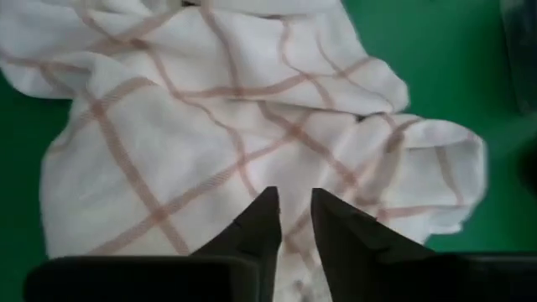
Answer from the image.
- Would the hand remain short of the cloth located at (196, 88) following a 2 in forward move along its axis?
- yes
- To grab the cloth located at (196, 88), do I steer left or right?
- left
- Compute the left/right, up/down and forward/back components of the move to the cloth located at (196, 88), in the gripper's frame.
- 2.3 in to the left, then 1.3 in up, then 3.6 in forward
